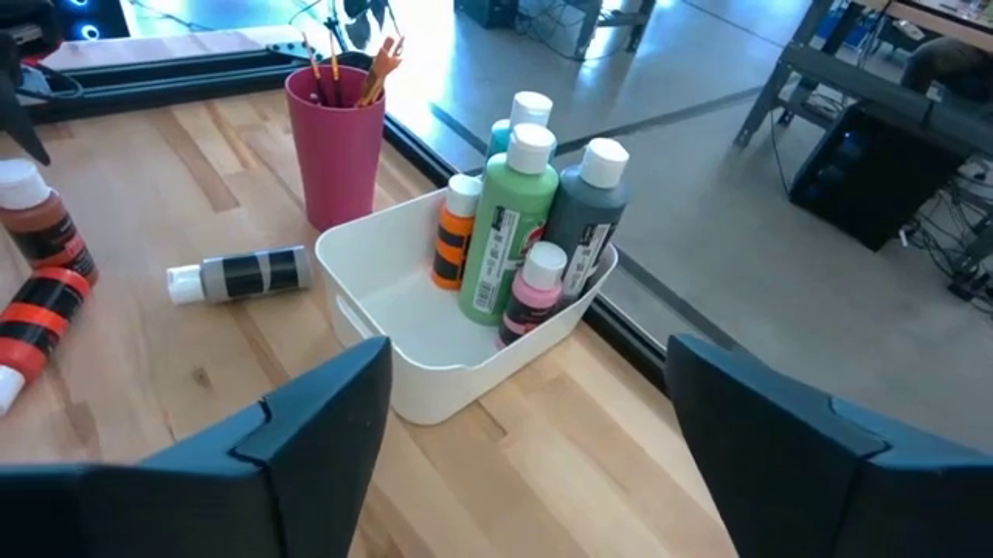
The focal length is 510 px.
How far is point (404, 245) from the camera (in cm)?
40.8
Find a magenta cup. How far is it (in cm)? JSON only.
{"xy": [335, 132], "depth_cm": 38.6}
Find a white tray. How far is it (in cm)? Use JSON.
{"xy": [464, 349], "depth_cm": 39.3}
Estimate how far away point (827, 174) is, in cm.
223.1
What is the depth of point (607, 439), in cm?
36.3
